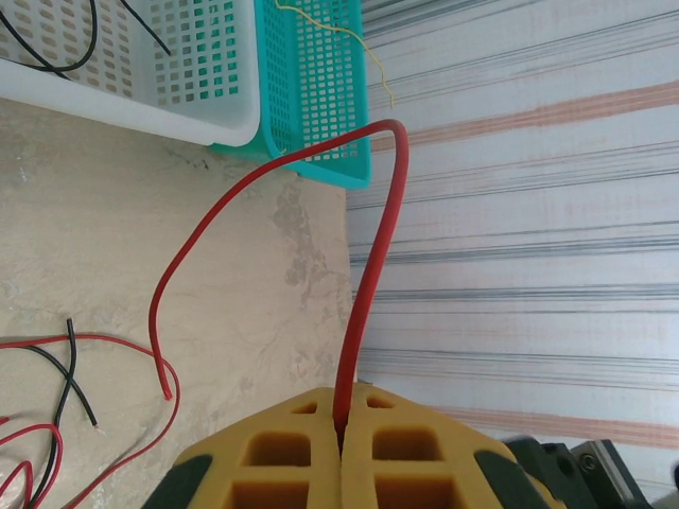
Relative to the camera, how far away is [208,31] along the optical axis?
1.168 ft

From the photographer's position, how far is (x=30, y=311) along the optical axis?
0.926ft

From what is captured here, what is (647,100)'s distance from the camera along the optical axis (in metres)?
0.631

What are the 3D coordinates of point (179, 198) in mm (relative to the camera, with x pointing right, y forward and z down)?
(-154, 410, -53)

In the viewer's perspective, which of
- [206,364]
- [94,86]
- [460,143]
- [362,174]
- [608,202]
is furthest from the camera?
[460,143]

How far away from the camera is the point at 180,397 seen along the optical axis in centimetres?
39.6

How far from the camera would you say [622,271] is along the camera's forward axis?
65.2 cm

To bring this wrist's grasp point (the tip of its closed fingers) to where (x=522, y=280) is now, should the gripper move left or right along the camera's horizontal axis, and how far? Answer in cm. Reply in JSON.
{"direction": "right", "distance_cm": 32.4}

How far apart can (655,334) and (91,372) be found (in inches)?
29.85

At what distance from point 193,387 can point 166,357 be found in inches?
1.95

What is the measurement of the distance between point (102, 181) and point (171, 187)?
0.073 m

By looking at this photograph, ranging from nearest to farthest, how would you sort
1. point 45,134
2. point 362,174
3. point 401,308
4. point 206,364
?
point 45,134, point 206,364, point 362,174, point 401,308

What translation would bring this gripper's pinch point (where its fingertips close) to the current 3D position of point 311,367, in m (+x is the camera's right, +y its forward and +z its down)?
(-0.037, 0.529, 0.140)

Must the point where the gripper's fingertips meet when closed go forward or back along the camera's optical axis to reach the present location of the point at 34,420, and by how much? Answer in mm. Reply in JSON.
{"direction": "forward", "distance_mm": 187}

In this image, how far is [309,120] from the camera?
24.01 inches

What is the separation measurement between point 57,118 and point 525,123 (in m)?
0.678

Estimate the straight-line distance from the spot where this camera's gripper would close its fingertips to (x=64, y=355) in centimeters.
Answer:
29.1

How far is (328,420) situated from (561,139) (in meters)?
0.748

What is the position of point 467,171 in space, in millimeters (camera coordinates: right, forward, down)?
(239, 748, -146)

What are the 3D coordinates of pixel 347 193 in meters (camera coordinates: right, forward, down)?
(0.025, 0.843, -0.118)

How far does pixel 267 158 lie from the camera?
0.394 metres

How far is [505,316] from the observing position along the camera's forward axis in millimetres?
728

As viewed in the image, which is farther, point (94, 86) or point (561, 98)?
point (561, 98)

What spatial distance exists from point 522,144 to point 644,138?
174 mm

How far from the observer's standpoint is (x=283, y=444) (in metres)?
0.073

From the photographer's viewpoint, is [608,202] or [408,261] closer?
[608,202]

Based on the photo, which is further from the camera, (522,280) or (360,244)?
(360,244)
